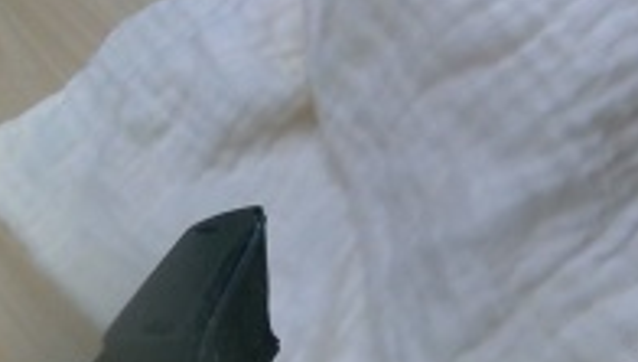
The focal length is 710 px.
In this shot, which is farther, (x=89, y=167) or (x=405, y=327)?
(x=89, y=167)

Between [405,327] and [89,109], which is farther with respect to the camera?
[89,109]

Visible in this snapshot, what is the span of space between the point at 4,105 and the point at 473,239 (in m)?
0.177

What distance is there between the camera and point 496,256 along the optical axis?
6.89 inches

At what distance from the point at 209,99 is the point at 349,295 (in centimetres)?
8.8

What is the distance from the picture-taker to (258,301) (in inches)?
3.69

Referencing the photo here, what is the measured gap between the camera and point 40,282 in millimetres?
215

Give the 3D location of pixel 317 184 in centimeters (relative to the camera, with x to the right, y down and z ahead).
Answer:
(0.0, 0.1, 20.9)

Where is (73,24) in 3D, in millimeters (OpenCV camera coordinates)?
(-91, -58, 280)

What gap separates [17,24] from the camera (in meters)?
0.289

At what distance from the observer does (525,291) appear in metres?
0.173

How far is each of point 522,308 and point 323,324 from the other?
0.167 feet

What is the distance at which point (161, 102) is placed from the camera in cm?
24.3

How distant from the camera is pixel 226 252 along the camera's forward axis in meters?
0.089

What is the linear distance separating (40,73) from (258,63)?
0.085 m

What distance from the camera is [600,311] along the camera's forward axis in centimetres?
16.6

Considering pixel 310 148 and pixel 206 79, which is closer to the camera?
pixel 310 148

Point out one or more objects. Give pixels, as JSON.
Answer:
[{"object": "cloth", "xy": [489, 132]}]
